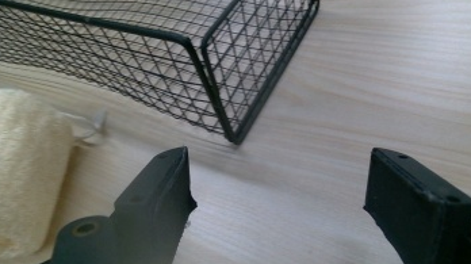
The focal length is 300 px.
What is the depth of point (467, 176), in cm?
14.3
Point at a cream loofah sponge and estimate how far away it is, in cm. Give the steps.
Pixel: (19, 132)
Edge pixels: (19, 91), (19, 255)
Apparent size = 255 − 91 = 164 px
Physical size ≈ 8.8 cm
Distance from the camera = focal length × physical size ÷ apparent size = 300 × 8.8 ÷ 164 = 16.1 cm
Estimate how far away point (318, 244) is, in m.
0.14
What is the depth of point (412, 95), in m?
0.17
